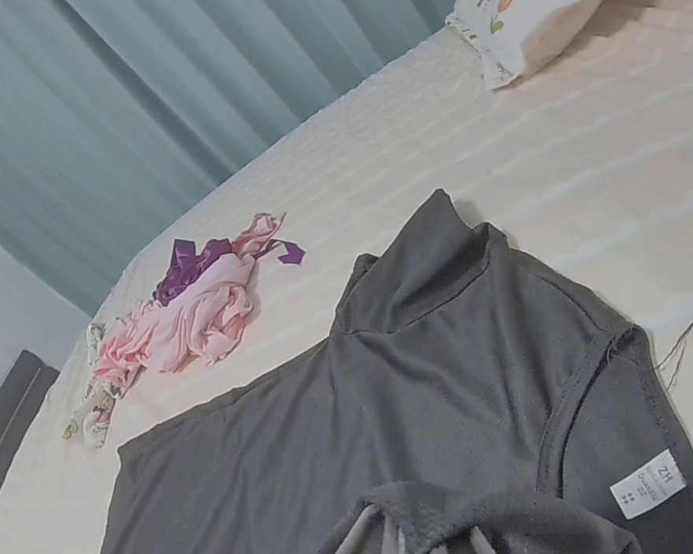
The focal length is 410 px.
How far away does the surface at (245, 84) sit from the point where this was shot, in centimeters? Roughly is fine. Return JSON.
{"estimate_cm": 154}
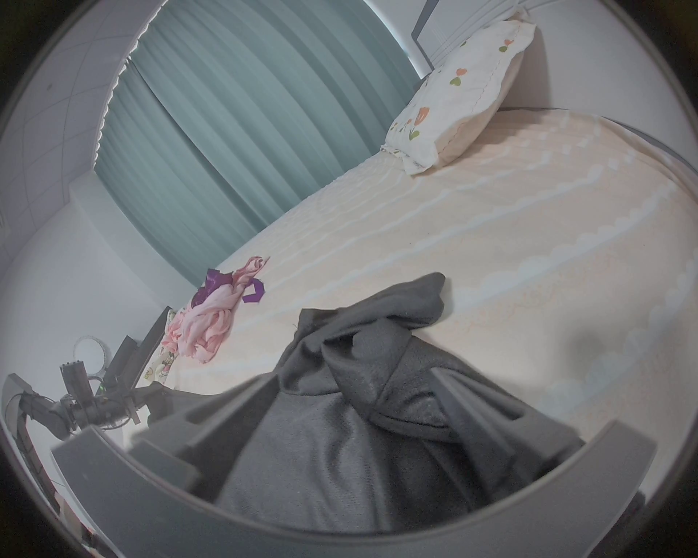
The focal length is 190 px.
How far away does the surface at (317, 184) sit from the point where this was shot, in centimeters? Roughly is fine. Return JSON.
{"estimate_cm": 127}
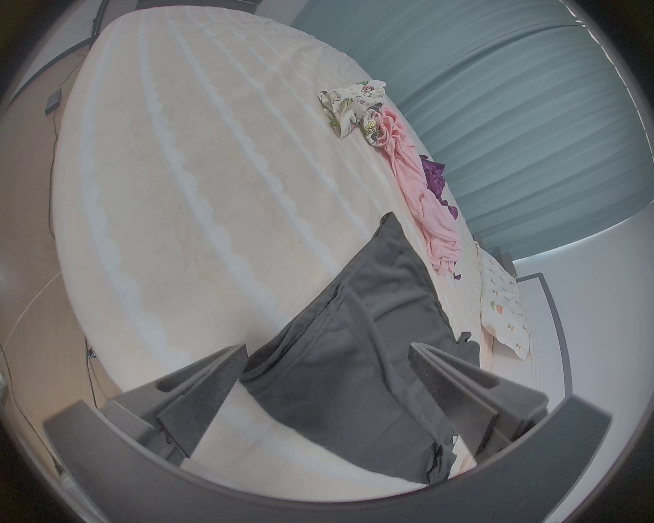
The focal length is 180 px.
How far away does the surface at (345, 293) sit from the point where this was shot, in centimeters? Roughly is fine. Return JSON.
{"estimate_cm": 18}
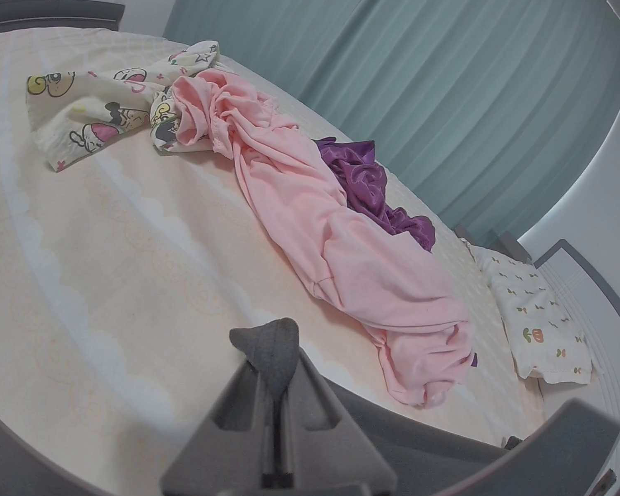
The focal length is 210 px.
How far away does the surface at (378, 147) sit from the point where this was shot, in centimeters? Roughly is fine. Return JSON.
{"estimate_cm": 120}
